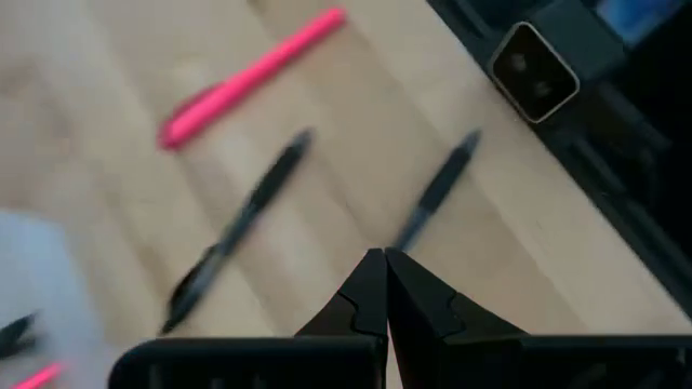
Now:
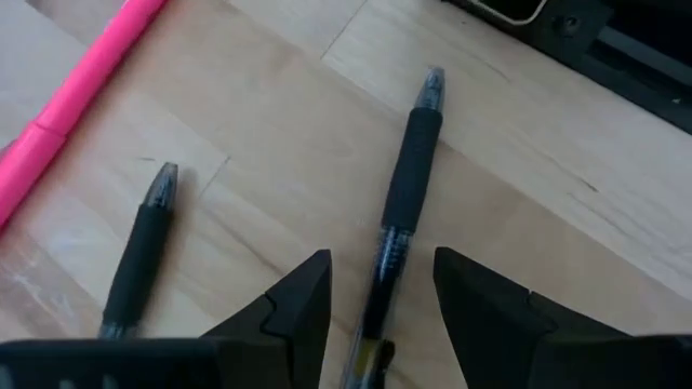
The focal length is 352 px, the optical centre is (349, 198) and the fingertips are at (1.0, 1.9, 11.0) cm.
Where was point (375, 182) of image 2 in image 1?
[419, 182]
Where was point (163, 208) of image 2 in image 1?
[299, 150]
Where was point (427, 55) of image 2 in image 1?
[474, 118]
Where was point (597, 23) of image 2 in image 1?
[577, 135]
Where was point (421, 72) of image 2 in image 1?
[467, 127]
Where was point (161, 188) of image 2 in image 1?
[299, 140]
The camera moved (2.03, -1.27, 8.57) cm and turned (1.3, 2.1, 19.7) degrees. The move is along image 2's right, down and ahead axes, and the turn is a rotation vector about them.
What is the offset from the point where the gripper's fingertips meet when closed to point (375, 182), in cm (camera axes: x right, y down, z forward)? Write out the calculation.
Same point in image 1: (419, 182)
Lens distortion: small
Without the rotation = (419, 182) rotated by (-1.3, -2.1, -19.7) degrees = (398, 170)
Parallax in x = 398 − 375 = 23 px
Pixels from centre = 398 − 349 = 49 px
Depth = (focal length × move right − pixels from centre × move ahead) ÷ parallax = (352 × 2.03 − 49 × 8.57) ÷ 23 = (714.56 − 419.93) ÷ 23 = 294.63 ÷ 23 = 12.8 cm
Right of the camera = (x − centre x) × depth ÷ focal length = (375 − 349) × 12.8 ÷ 352 = 0.9 cm
Down from the camera = (y − centre y) × depth ÷ focal length = (182 − 198) × 12.8 ÷ 352 = -0.6 cm
Offset = (right, down, depth) − fingertips = (0.9, -0.6, 12.8) − (1.0, 1.9, 11.0) = (-0.1, -2.5, 1.8) cm
Is that point where the fingertips would close? no
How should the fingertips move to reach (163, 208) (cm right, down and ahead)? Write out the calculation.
Same point in image 1: (299, 150)
Lens distortion: small
Without the rotation = (299, 150) rotated by (-1.3, -2.1, -19.7) degrees = (274, 180)
Parallax in x = 274 − 163 = 111 px
Pixels from centre = 274 − 349 = -75 px
Depth = (focal length × move right − pixels from centre × move ahead) ÷ parallax = (352 × 2.03 − (-75) × 8.57) ÷ 111 = (714.56 − (-642.75)) ÷ 111 = 1357.31 ÷ 111 = 12.2 cm
Right of the camera = (x − centre x) × depth ÷ focal length = (163 − 349) × 12.2 ÷ 352 = -6.4 cm
Down from the camera = (y − centre y) × depth ÷ focal length = (208 − 198) × 12.2 ÷ 352 = 0.3 cm
Offset = (right, down, depth) − fingertips = (-6.4, 0.3, 12.2) − (1.0, 1.9, 11.0) = (-7.4, -1.6, 1.2) cm
Is that point where the fingertips would close? no
